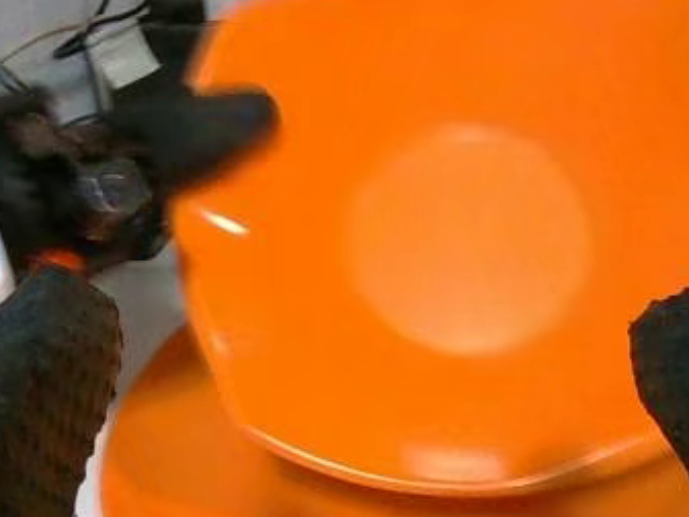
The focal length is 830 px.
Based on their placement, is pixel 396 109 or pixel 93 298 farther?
pixel 396 109

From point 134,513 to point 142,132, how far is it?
12.7 cm

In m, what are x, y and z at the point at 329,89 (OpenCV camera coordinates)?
(-0.006, -0.061, 0.292)

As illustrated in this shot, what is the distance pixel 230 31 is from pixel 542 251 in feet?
0.432

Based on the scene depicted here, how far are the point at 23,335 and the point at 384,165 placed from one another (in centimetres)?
23.0

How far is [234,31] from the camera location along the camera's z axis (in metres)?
0.281

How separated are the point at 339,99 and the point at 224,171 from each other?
0.169ft

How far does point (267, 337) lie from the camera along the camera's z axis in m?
0.263

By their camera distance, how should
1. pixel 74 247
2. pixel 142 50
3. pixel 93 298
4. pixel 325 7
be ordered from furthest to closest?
pixel 142 50, pixel 325 7, pixel 74 247, pixel 93 298

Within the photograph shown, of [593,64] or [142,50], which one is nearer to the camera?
[593,64]

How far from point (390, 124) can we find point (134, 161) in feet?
0.318

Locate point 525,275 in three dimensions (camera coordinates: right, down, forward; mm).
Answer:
(62, 6, 280)

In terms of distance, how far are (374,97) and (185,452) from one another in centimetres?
14.8

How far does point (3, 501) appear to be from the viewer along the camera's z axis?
0.069 metres

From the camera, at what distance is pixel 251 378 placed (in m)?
0.250

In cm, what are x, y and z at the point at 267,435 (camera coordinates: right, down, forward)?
(-2.3, 5.2, 23.9)

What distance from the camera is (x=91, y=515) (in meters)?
0.286

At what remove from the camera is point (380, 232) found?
0.968ft

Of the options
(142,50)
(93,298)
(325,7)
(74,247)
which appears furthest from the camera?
(142,50)

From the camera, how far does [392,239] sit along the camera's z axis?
29.4cm

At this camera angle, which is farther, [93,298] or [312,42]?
[312,42]

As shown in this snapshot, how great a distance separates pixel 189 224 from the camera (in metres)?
0.267

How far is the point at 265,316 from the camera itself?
10.52 inches
